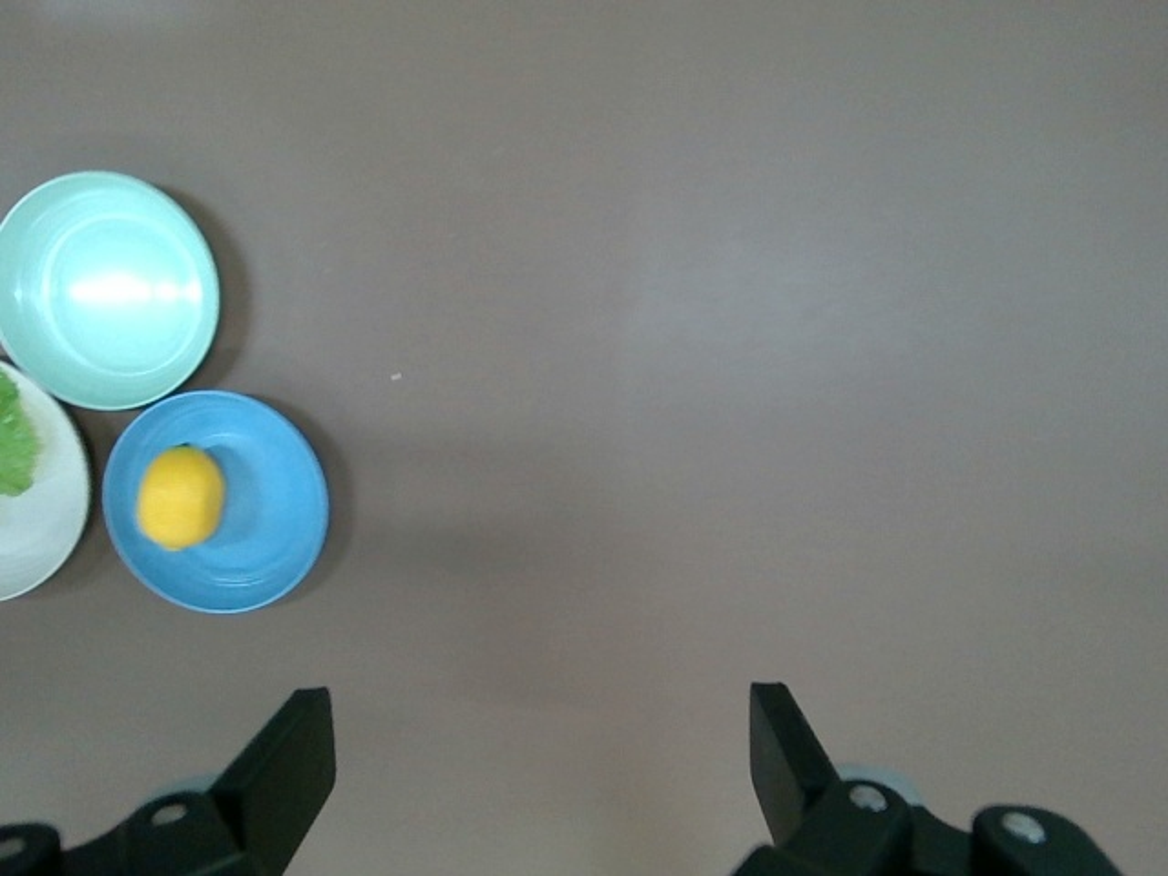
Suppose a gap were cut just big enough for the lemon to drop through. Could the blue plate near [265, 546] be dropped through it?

No

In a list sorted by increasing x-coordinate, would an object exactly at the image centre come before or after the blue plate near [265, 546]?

After

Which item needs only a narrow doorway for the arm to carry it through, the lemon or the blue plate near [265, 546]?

The lemon

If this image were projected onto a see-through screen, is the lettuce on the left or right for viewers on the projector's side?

Left

